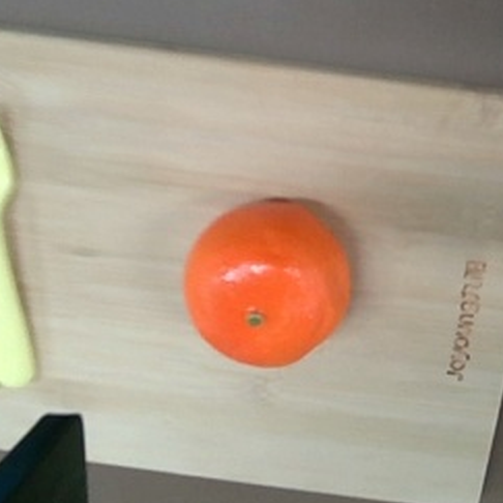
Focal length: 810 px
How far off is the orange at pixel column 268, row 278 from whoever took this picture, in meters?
0.349 m
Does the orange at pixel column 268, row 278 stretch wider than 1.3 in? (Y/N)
Y
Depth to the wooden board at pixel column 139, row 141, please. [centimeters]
38.6 cm
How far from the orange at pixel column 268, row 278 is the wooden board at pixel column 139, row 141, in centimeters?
9.7 cm
